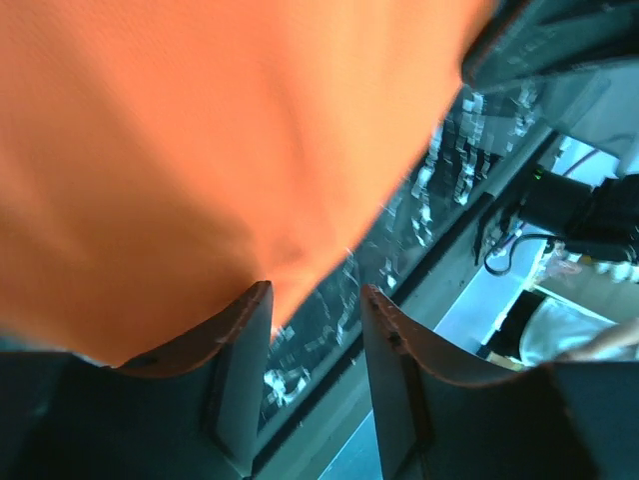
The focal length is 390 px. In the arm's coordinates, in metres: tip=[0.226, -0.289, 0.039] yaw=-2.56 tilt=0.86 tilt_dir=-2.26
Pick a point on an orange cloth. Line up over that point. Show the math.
Orange cloth: at (198, 149)
Spot straight below the gripper: (259, 257)
Offset right in the image ≈ -0.019 m
Offset up in the image ≈ 0.056 m
Image right, in the arm's axes = (cos(yaw), sin(yaw)) = (cos(-2.56), sin(-2.56)) = (-0.836, -0.549)
Image up, in the arm's axes = (-sin(yaw), cos(yaw)) = (0.549, -0.836)
Move = offset right × image right + offset up × image up = -0.019 × (-0.836, -0.549) + 0.056 × (0.549, -0.836) = (0.047, -0.036) m
New position = tip + move = (0.226, -0.289) + (0.047, -0.036) = (0.273, -0.325) m
Length of the move = √(0.047² + (-0.036)²) = 0.059 m
Lined up before moving (within 0.02 m)? 0.059 ≥ 0.02, so no
